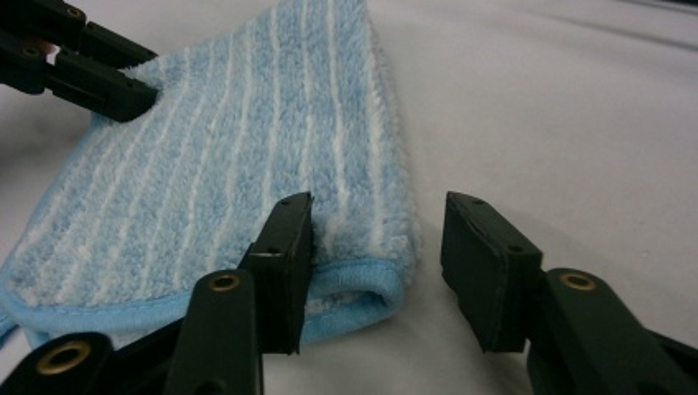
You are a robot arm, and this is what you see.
Is the gap between the camera and the cloth at pixel (247, 148) smaller than 20 centimetres? Format: JSON
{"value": true}
Is the gap between the camera and the surface at (446, 127) smaller than 33 centimetres? Format: JSON
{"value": true}
Is the gap between the camera and the surface at (254, 122) smaller than 8.4 centimetres? Format: JSON
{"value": false}
Is the gap between the camera and the surface at (604, 145) smaller than 30 centimetres? Format: JSON
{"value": true}
Is the gap between the camera and the surface at (239, 336) smaller than 2.5 centimetres? Format: JSON
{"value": false}
Is the gap between the camera and the surface at (453, 237) smaller than 5 centimetres? Format: JSON
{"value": false}
the surface at (228, 163) or the surface at (478, 369) nearer to camera
Format: JSON
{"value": "surface at (478, 369)"}
Distance between the cloth at pixel (247, 148) and the surface at (254, 122) please
Give it in centimetres. Format: JSON
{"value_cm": 1.5}
